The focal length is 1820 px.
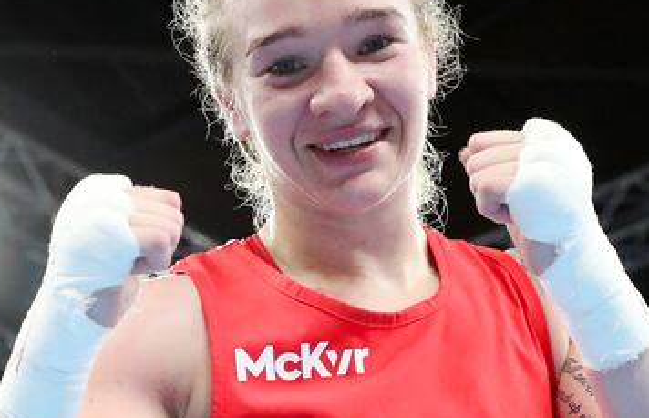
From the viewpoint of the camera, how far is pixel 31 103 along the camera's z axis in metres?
8.67

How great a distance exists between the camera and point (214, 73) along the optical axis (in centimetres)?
209

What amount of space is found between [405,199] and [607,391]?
1.29 ft

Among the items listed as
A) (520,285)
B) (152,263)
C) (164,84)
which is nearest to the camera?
(152,263)

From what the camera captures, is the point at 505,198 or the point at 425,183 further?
the point at 425,183

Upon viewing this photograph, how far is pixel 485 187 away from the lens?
1786mm

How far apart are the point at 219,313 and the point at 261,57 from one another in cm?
27

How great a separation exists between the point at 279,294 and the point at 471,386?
232 millimetres

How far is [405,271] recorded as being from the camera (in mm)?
2052

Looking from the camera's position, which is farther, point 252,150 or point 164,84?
point 164,84

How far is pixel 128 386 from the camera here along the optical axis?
6.04 feet

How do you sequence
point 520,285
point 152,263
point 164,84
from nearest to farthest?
point 152,263 → point 520,285 → point 164,84

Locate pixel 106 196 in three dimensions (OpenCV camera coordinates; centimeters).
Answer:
(-20, -1, 167)

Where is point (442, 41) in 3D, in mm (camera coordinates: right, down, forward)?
(144, -205, 2237)

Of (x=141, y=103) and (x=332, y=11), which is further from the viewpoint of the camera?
(x=141, y=103)

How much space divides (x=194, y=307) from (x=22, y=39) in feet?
21.7

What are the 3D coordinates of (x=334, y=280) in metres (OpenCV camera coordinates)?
(0.01, 0.08, 2.01)

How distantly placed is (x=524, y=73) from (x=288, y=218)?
21.0ft

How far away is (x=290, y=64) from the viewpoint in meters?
1.93

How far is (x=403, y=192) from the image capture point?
2057mm

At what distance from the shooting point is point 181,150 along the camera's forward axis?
8.98 metres

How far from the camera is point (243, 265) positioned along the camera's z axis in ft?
6.53

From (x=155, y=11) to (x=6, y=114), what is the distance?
99 centimetres
